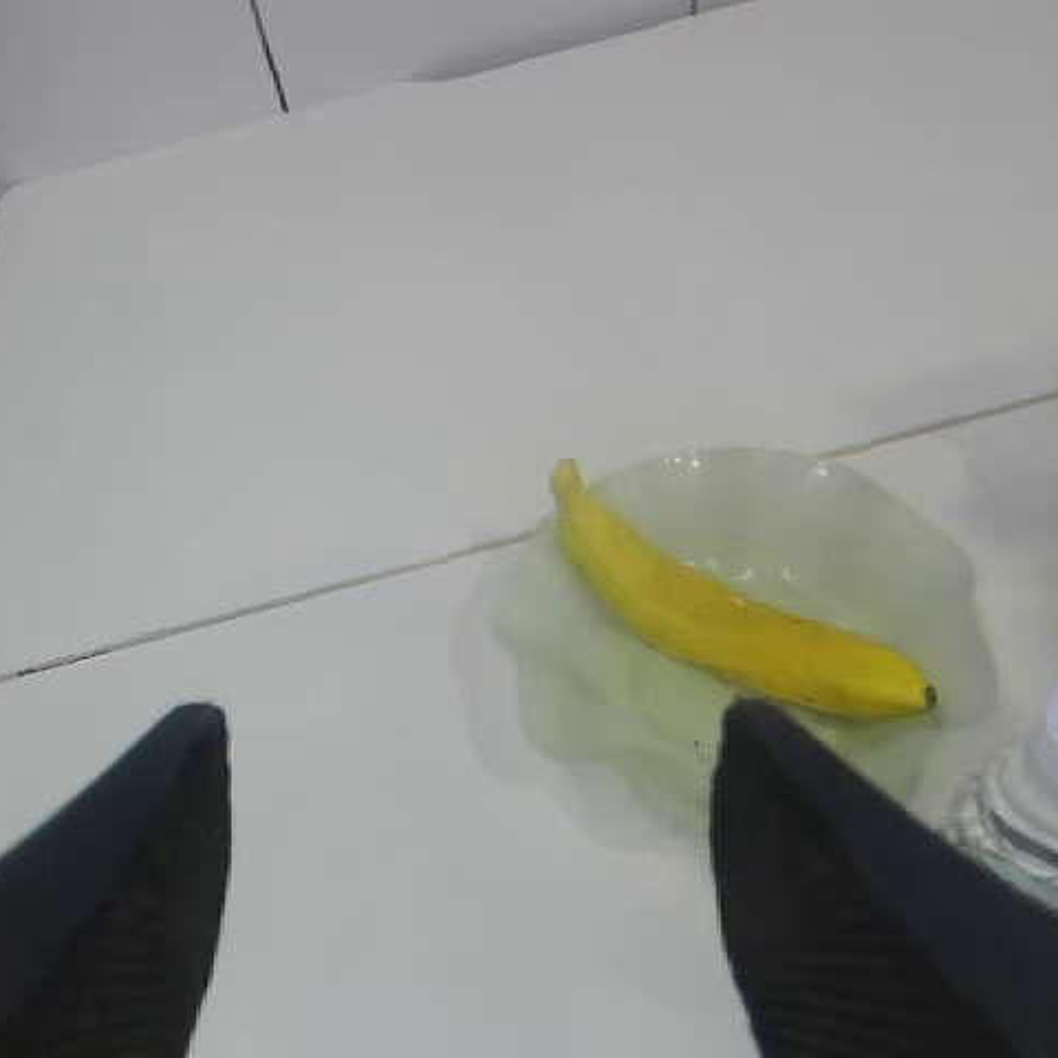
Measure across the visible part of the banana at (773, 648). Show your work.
True span: about 17.6 cm
Edge pixels: (558, 521), (892, 718)
Span in the image = sqrt((892 - 558)^2 + (718 - 521)^2) = 388 px
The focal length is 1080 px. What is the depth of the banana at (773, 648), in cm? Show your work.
Depth = focal length * true span / span in the image = 1080 * 17.6 / 388 = 49.0 cm
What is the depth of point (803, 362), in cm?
68.9
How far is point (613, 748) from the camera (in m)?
0.505
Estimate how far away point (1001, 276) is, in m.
0.707
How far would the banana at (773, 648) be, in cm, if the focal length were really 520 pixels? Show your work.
Depth = focal length * true span / span in the image = 520 * 17.6 / 388 = 23.6 cm
